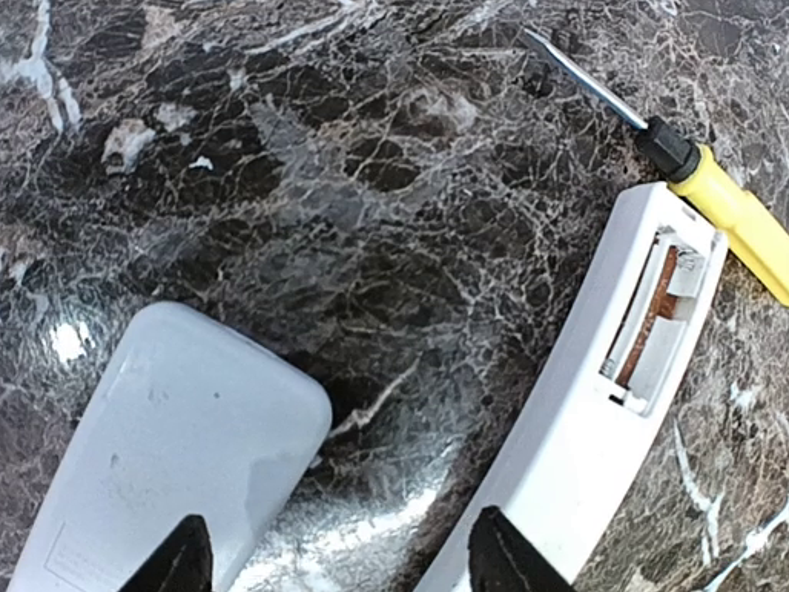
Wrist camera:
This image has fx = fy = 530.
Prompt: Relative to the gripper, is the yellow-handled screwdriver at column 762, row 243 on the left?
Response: No.

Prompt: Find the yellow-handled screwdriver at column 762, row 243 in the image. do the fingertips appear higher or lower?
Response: The fingertips are lower in the image.

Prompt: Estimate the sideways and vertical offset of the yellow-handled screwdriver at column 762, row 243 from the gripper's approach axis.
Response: Go 14.0 cm right and 3.7 cm up.

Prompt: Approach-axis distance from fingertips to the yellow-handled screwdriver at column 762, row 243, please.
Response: 6.3 cm from the fingertips.

